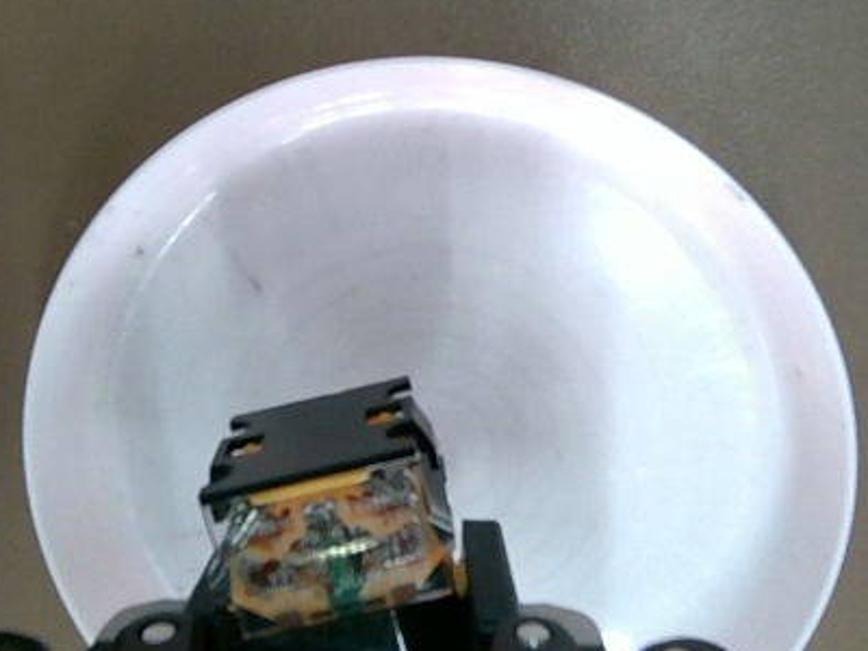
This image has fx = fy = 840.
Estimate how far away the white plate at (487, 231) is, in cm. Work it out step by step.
Physical size ≈ 17.6 cm
Edges: (39, 333), (846, 384)
Apparent size = sqrt((846 - 39)^2 + (384 - 333)^2) = 809 px
Distance = focal length * physical size / apparent size = 840 * 17.6 / 809 = 18.3 cm
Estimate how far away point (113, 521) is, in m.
0.206
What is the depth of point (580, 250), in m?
0.188
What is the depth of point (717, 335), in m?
0.187
